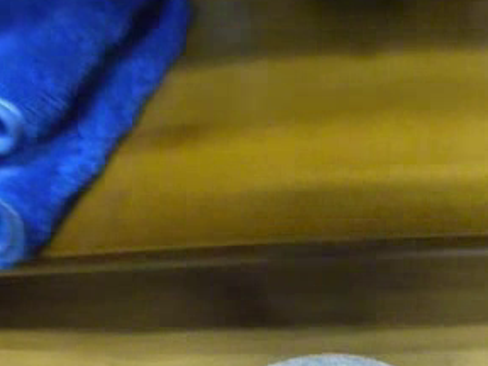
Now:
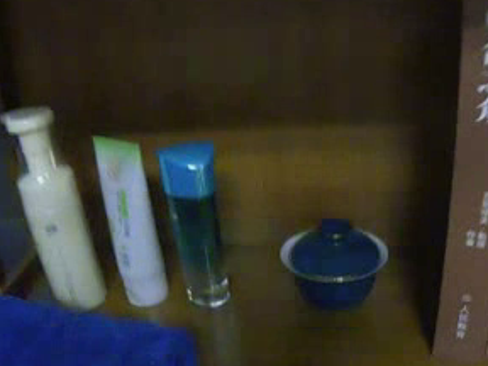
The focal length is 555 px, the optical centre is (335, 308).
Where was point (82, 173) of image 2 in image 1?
out of view
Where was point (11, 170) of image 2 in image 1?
out of view
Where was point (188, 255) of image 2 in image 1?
out of view
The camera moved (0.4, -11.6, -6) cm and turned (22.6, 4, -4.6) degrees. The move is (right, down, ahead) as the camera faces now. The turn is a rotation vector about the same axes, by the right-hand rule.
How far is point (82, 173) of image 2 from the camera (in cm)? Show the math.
In image 1: out of view, so can't triangulate
Estimated depth: about 44.7 cm
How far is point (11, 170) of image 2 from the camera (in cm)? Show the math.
In image 1: out of view, so can't triangulate
Estimated depth: about 41.1 cm
